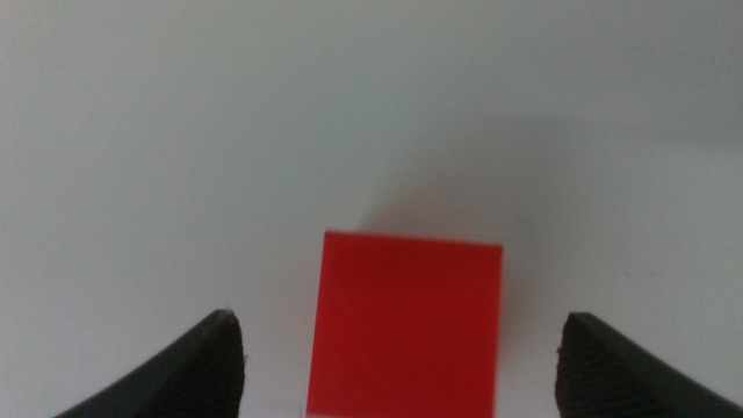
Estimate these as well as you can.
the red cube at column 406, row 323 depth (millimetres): 142
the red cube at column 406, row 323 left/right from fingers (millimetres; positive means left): -3
